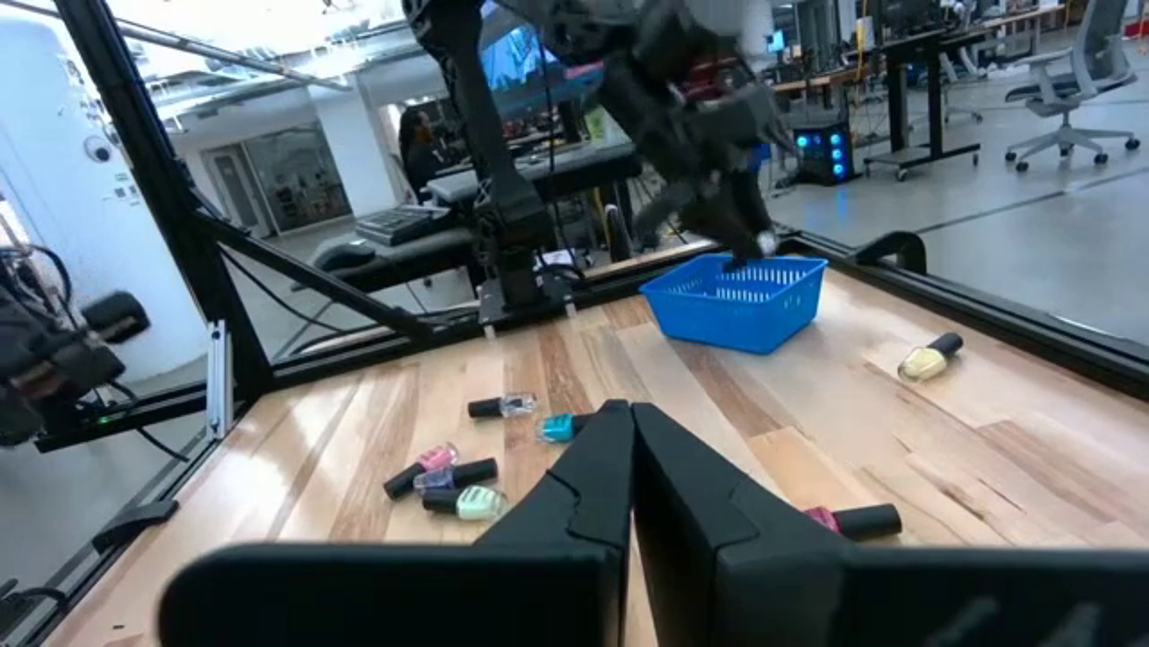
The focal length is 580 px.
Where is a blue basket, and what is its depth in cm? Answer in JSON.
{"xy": [744, 308], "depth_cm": 50.2}
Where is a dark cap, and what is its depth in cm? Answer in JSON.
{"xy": [440, 500], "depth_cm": 41.2}
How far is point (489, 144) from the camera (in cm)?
68.9
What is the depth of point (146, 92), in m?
0.640
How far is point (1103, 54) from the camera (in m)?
3.456
